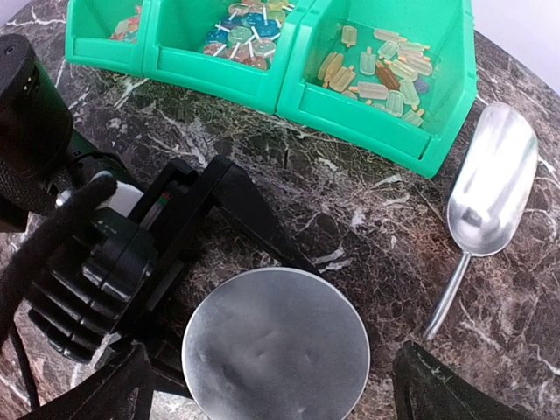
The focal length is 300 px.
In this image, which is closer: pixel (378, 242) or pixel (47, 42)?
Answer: Pixel (378, 242)
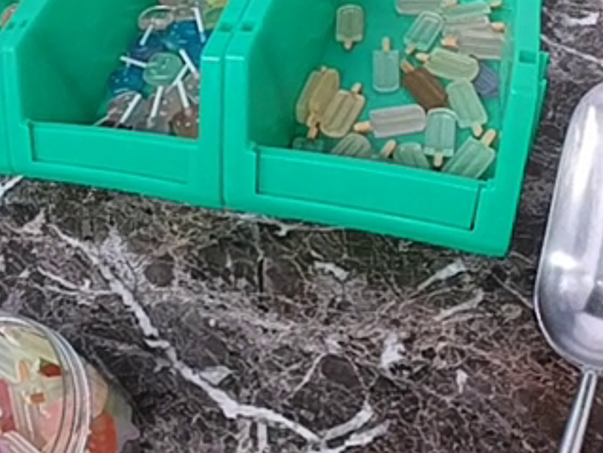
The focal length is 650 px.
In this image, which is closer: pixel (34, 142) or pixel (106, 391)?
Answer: Pixel (106, 391)
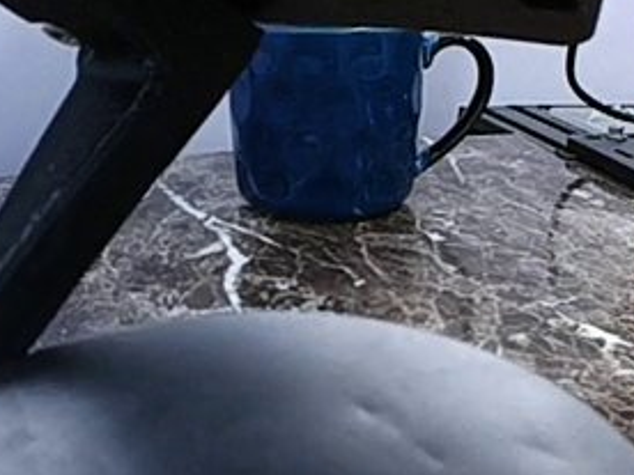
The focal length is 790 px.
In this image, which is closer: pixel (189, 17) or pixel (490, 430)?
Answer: Pixel (490, 430)
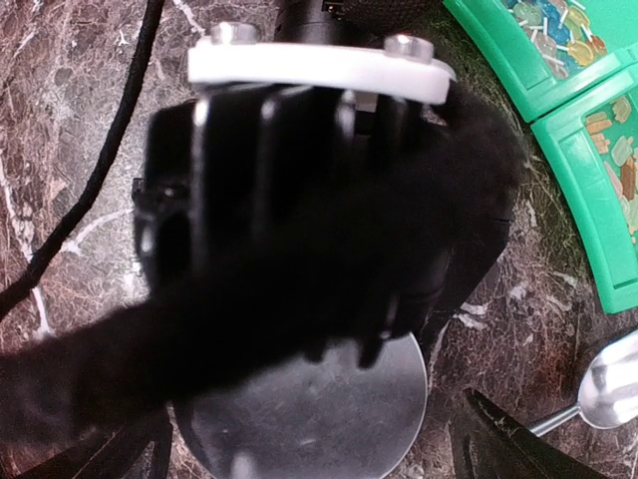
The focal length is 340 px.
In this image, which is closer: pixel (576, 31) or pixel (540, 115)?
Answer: Pixel (540, 115)
